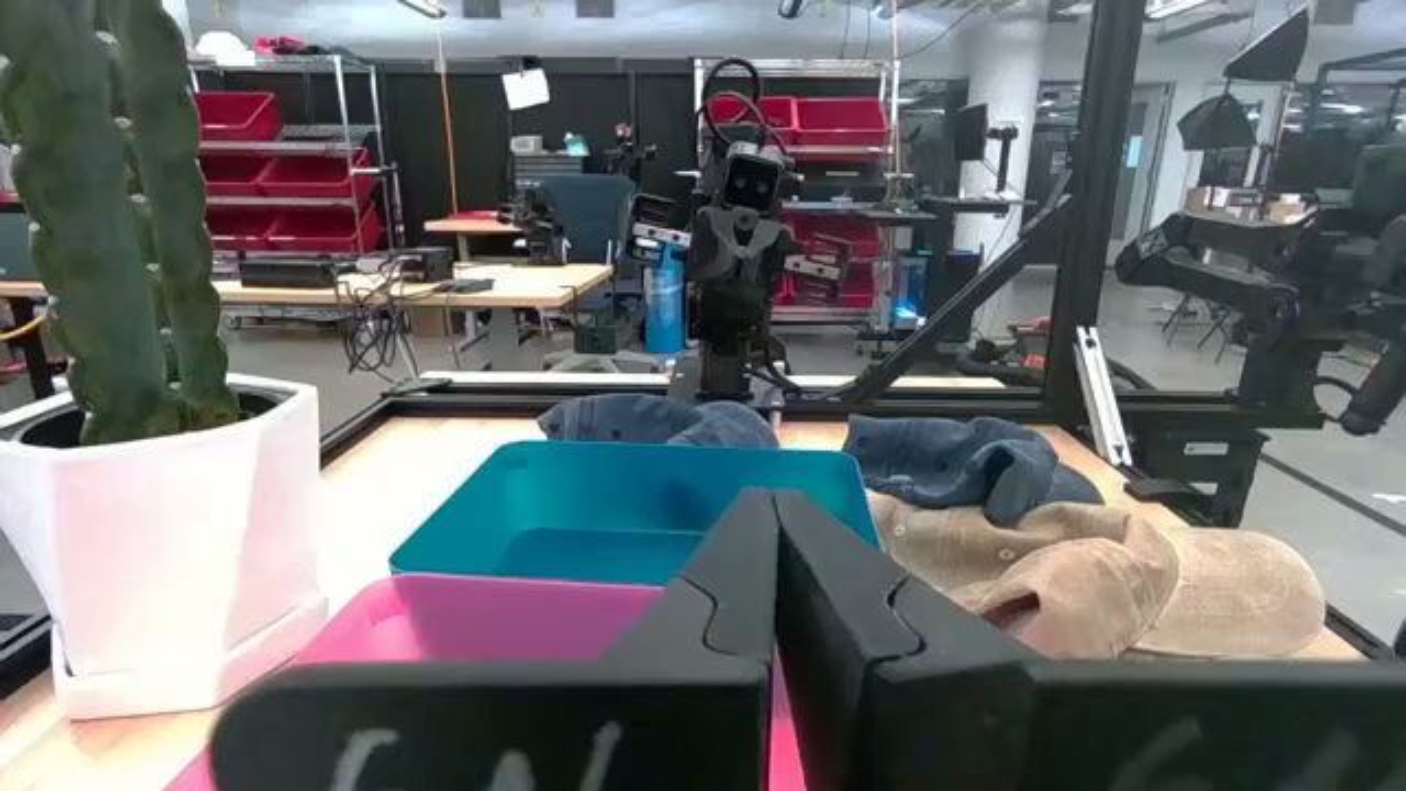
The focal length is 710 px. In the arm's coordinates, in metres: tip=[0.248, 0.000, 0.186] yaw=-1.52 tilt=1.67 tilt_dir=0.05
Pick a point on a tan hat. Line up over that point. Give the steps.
Tan hat: pixel (1106, 585)
Going straight down, the gripper lands: below the picture
Error right in the picture ≈ 0.178 m
Error up in the picture ≈ 0.199 m
Picture right, in the arm's axes = (cos(yaw), sin(yaw)) = (cos(-1.52), sin(-1.52)) = (0.051, -0.999)
Picture up, in the arm's axes = (-sin(yaw), cos(yaw)) = (0.999, 0.051)
Move = error right × picture right + error up × picture up = 0.178 × (0.051, -0.999) + 0.199 × (0.999, 0.051) = (0.208, -0.168) m
Goal = tip + move = (0.248, 0.000) + (0.208, -0.168) = (0.456, -0.168) m
Length of the move = √(0.208² + (-0.168)²) = 0.267 m
Lined up already (within 0.02 m)? 0.267 ≥ 0.02, so no
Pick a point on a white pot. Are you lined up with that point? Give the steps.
White pot: pixel (159, 526)
Going straight down, the gripper lands: below the picture
Error right in the picture ≈ -0.267 m
Error up in the picture ≈ 0.203 m
Picture right, in the arm's axes = (cos(yaw), sin(yaw)) = (cos(-1.52), sin(-1.52)) = (0.051, -0.999)
Picture up, in the arm's axes = (-sin(yaw), cos(yaw)) = (0.999, 0.051)
Move = error right × picture right + error up × picture up = -0.267 × (0.051, -0.999) + 0.203 × (0.999, 0.051) = (0.189, 0.277) m
Goal = tip + move = (0.248, 0.000) + (0.189, 0.277) = (0.437, 0.277) m
Length of the move = √(0.189² + 0.277²) = 0.335 m
Lined up (within 0.02 m)? 0.335 ≥ 0.02, so no
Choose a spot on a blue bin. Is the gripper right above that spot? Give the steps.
Blue bin: pixel (583, 513)
Going straight down, the gripper lands: below the picture
Error right in the picture ≈ -0.100 m
Error up in the picture ≈ 0.381 m
Picture right, in the arm's axes = (cos(yaw), sin(yaw)) = (cos(-1.52), sin(-1.52)) = (0.051, -0.999)
Picture up, in the arm's axes = (-sin(yaw), cos(yaw)) = (0.999, 0.051)
Move = error right × picture right + error up × picture up = -0.100 × (0.051, -0.999) + 0.381 × (0.999, 0.051) = (0.376, 0.119) m
Goal = tip + move = (0.248, 0.000) + (0.376, 0.119) = (0.624, 0.119) m
Length of the move = √(0.376² + 0.119²) = 0.394 m
Lined up (within 0.02 m)? 0.394 ≥ 0.02, so no
